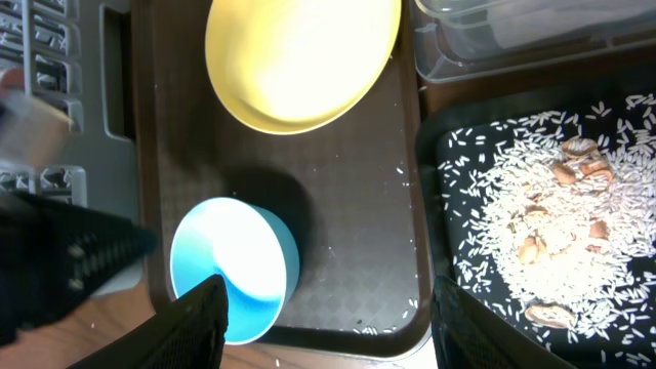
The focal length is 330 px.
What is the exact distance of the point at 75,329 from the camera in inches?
16.94

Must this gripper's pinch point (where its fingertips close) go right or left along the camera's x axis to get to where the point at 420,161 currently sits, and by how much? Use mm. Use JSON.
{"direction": "right", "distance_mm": 71}

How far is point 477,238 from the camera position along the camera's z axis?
9.35 inches

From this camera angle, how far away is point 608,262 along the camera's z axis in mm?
206

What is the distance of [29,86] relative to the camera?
30.2 centimetres

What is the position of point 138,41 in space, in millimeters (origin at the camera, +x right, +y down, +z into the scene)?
(-215, -164, 381)

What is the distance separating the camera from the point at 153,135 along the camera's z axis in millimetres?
371

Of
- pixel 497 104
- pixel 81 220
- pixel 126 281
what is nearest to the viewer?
pixel 81 220

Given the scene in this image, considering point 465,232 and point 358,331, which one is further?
point 358,331

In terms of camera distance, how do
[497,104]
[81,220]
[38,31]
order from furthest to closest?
[38,31] > [497,104] > [81,220]

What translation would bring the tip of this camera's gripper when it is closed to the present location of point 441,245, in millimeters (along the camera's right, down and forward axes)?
(86, 11, 151)

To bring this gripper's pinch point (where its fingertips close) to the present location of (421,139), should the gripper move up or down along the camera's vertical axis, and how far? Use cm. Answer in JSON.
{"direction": "up", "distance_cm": 6.7}

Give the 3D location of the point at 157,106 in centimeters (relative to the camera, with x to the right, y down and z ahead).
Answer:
(-18.7, -8.6, 37.0)

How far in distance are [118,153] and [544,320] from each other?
0.424 meters

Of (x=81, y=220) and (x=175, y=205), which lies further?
(x=175, y=205)

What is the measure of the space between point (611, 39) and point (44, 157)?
0.348 m

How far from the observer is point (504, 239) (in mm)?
230

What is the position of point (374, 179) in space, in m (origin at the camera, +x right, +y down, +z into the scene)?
(0.040, -0.002, 0.269)

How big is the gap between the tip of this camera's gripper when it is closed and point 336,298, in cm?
19.8

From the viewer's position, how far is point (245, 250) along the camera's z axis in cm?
31.7

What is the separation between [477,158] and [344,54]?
0.135 m

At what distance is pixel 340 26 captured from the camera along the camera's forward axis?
279 millimetres

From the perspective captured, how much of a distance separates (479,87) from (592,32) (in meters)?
0.071

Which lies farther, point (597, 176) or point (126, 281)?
point (126, 281)

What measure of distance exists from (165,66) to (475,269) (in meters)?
0.365

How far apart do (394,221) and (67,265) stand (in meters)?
0.216

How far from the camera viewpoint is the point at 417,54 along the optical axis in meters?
0.254
